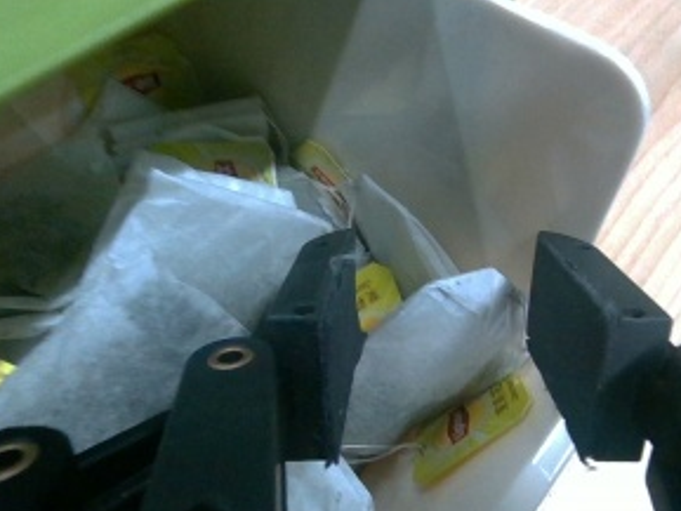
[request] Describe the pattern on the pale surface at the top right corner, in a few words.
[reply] light wood grain
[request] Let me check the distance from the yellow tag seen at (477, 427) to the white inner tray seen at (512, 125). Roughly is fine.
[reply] 6 cm
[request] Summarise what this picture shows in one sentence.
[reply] A black two-fingered gripper reaches into a whitish plastic container holding tea bags with yellow tags.
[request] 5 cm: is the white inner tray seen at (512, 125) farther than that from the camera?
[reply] Yes
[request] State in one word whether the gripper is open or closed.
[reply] Open
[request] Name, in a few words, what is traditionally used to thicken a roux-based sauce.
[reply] flour cooked in fat
